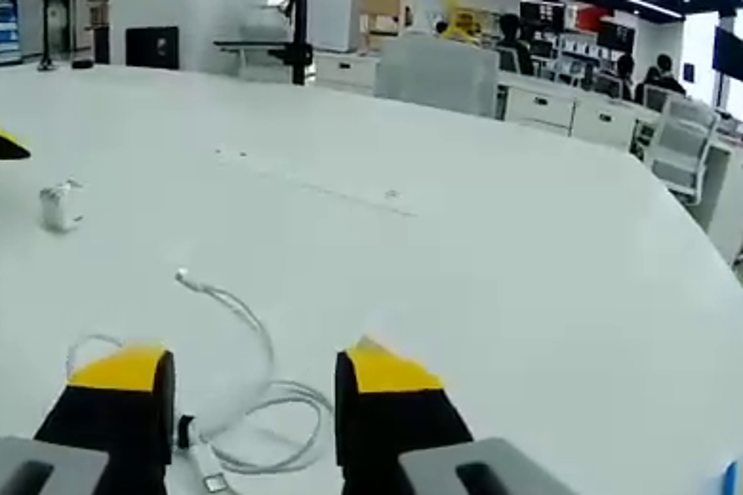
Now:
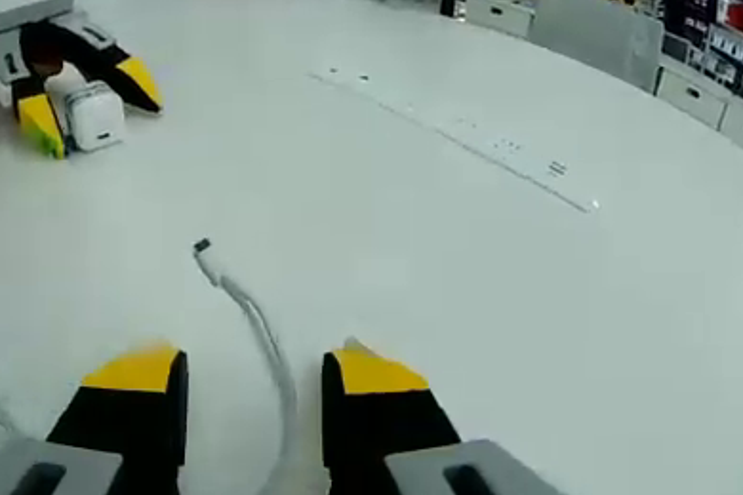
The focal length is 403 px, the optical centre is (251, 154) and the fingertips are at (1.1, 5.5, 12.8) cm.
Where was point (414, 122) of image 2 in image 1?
[297, 186]
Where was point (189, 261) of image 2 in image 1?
[172, 285]
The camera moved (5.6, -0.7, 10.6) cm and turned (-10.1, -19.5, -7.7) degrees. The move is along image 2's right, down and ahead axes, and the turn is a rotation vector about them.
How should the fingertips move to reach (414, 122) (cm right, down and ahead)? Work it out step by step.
In image 1: (297, 186)
Lens distortion: too large to triangulate
Depth by eye: about 30.4 cm
Right of the camera: about 13.0 cm
Down from the camera: about -2.5 cm
From the fingertips = (right, down, depth) - fingertips = (13.0, -2.5, 30.4) - (1.1, 5.5, 12.8) = (11.9, -8.0, 17.6) cm
Between the fingers? no
